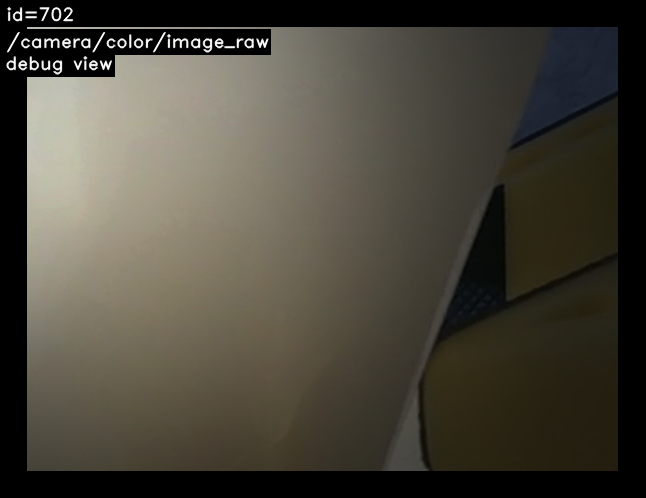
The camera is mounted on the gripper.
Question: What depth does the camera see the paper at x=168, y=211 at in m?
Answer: About 0.094 m

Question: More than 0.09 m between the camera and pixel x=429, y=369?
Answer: No

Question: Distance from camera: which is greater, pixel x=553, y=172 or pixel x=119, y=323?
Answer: Pixel x=553, y=172

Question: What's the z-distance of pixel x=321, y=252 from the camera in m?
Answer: About 0.115 m

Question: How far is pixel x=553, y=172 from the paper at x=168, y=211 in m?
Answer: About 0.054 m

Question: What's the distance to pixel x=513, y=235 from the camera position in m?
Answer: About 0.109 m

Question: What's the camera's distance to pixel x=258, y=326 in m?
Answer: About 0.105 m

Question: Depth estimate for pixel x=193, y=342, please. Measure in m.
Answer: About 0.095 m

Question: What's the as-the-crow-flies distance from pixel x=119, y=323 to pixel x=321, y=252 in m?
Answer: About 0.038 m

